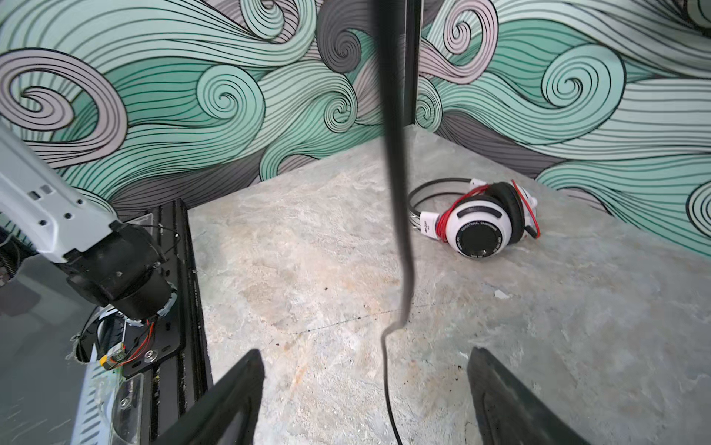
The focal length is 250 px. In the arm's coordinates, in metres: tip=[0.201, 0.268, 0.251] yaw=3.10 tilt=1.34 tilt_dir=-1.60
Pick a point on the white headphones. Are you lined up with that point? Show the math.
White headphones: pixel (487, 218)
Spot straight below the gripper: below the image
Error right in the image ≈ 0.181 m
Error up in the image ≈ 0.248 m
Image right, in the arm's axes = (cos(yaw), sin(yaw)) = (cos(3.10), sin(3.10)) = (-0.999, 0.042)
Image up, in the arm's axes = (-sin(yaw), cos(yaw)) = (-0.042, -0.999)
Move = error right × image right + error up × image up = 0.181 × (-0.999, 0.042) + 0.248 × (-0.042, -0.999) = (-0.191, -0.240) m
Goal = tip + move = (0.201, 0.268) + (-0.191, -0.240) = (0.010, 0.028) m
Length of the move = √((-0.191)² + (-0.240)²) = 0.307 m
Lined up (within 0.02 m)? 0.307 ≥ 0.02, so no
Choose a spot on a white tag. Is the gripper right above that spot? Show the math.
White tag: pixel (428, 217)
Spot straight below the gripper: below the image
Error right in the image ≈ 0.106 m
Error up in the image ≈ 0.296 m
Image right, in the arm's axes = (cos(yaw), sin(yaw)) = (cos(3.10), sin(3.10)) = (-0.999, 0.042)
Image up, in the arm's axes = (-sin(yaw), cos(yaw)) = (-0.042, -0.999)
Move = error right × image right + error up × image up = 0.106 × (-0.999, 0.042) + 0.296 × (-0.042, -0.999) = (-0.118, -0.291) m
Goal = tip + move = (0.201, 0.268) + (-0.118, -0.291) = (0.083, -0.023) m
Length of the move = √((-0.118)² + (-0.291)²) = 0.314 m
Lined up (within 0.02 m)? 0.314 ≥ 0.02, so no
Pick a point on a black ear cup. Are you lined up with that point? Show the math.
Black ear cup: pixel (500, 190)
Spot straight below the gripper: below the image
Error right in the image ≈ 0.222 m
Error up in the image ≈ 0.307 m
Image right, in the arm's axes = (cos(yaw), sin(yaw)) = (cos(3.10), sin(3.10)) = (-0.999, 0.042)
Image up, in the arm's axes = (-sin(yaw), cos(yaw)) = (-0.042, -0.999)
Move = error right × image right + error up × image up = 0.222 × (-0.999, 0.042) + 0.307 × (-0.042, -0.999) = (-0.235, -0.297) m
Goal = tip + move = (0.201, 0.268) + (-0.235, -0.297) = (-0.034, -0.029) m
Length of the move = √((-0.235)² + (-0.297)²) = 0.379 m
Lined up (within 0.02 m)? 0.379 ≥ 0.02, so no
